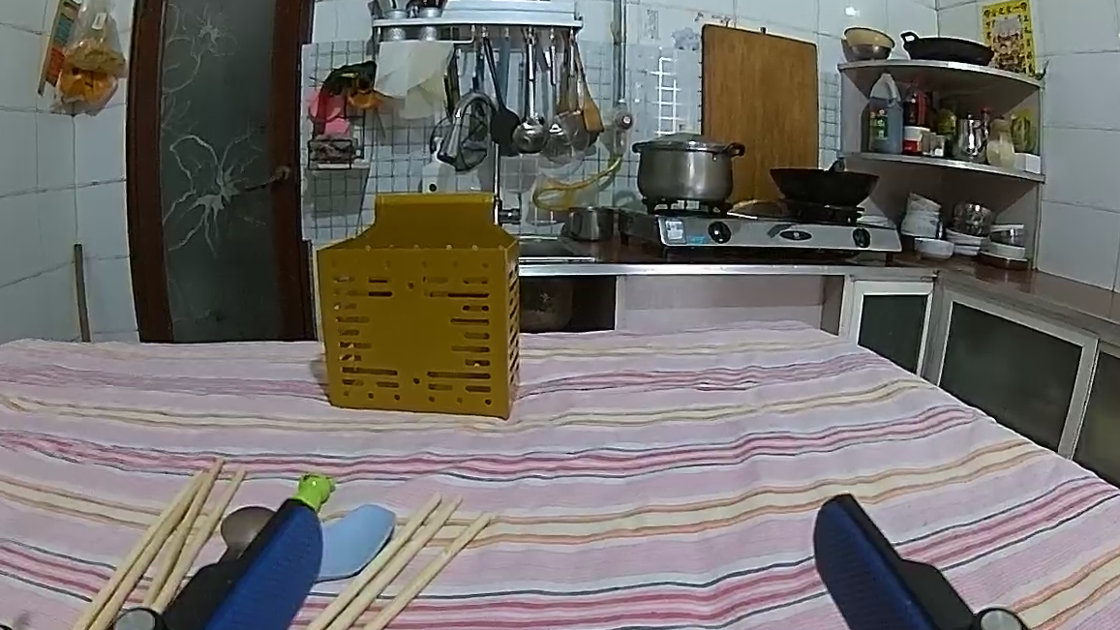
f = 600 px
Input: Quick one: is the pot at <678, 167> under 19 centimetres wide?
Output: no
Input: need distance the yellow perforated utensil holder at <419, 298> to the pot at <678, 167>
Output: 109.3 centimetres
